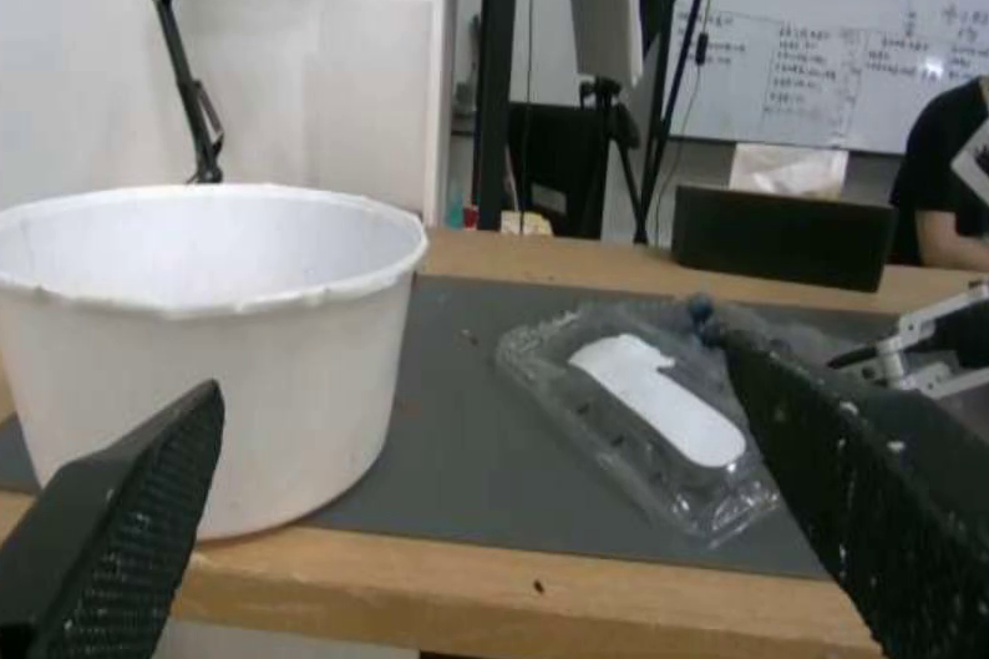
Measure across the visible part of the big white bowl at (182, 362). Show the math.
True size ≈ 17.5 cm
Edge pixels: (4, 366), (399, 358)
Size in the image = sqrt((399 - 4)^2 + (366 - 358)^2) = 395 px
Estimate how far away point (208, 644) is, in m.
1.110
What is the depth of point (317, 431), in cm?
27.1
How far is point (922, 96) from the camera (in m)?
2.379
